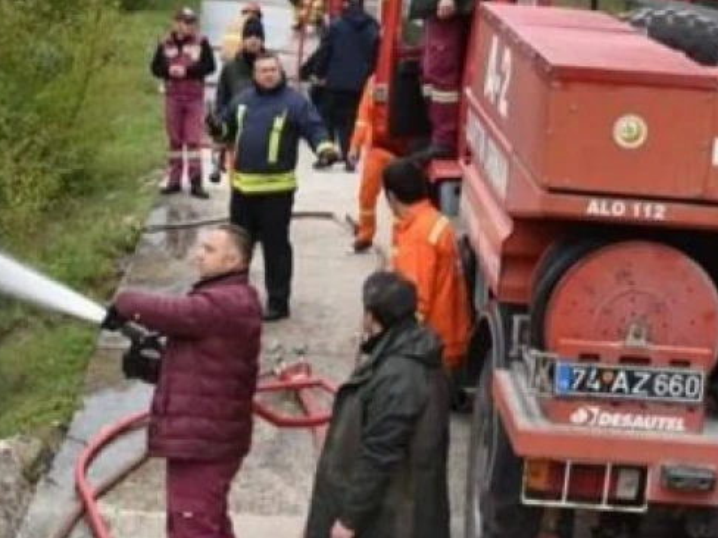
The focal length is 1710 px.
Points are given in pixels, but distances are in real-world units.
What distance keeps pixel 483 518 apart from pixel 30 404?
346 cm

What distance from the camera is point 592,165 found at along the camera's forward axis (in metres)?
5.16

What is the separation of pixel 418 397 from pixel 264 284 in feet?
18.4

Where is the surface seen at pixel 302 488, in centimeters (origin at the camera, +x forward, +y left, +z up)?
(782, 26, -100)

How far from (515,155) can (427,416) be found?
0.97 meters

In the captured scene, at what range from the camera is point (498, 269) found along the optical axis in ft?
19.1

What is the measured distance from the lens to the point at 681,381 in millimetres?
5294

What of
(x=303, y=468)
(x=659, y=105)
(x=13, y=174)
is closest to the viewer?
(x=659, y=105)

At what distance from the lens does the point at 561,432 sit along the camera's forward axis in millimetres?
5294

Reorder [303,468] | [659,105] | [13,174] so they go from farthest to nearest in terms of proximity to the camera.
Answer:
[13,174] → [303,468] → [659,105]

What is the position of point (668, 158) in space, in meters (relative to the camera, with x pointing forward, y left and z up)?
(5.17, -0.93, 0.34)

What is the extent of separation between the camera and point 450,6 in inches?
347

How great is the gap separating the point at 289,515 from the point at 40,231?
630cm

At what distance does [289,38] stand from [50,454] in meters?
22.8

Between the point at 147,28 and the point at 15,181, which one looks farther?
the point at 147,28

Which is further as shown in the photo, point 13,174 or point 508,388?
point 13,174

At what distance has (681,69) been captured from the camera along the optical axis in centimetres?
528

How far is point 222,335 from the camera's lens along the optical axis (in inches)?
227

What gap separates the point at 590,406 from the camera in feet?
17.4

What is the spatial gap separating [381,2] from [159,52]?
114 inches

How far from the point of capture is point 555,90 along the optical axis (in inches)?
202

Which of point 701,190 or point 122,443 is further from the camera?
point 122,443

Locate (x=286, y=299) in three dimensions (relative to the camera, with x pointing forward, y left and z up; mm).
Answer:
(10305, 439, -181)
